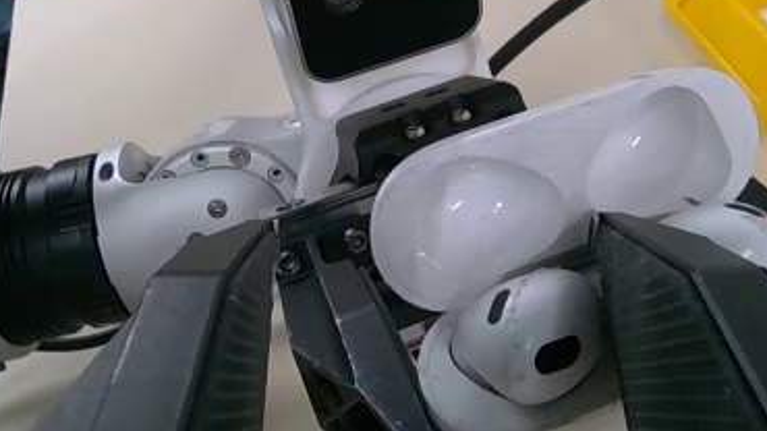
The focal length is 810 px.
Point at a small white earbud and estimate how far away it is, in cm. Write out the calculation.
Position in the image: (525, 342)
Edges: (483, 386), (587, 282)
Size in the image = sqrt((587 - 483)^2 + (386 - 282)^2) = 147 px
Physical size: about 1.8 cm
Distance from the camera = focal length * physical size / size in the image = 810 * 1.8 / 147 = 9.9 cm
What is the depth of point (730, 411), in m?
0.066
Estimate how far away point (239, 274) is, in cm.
8.5
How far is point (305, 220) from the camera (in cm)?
16.5
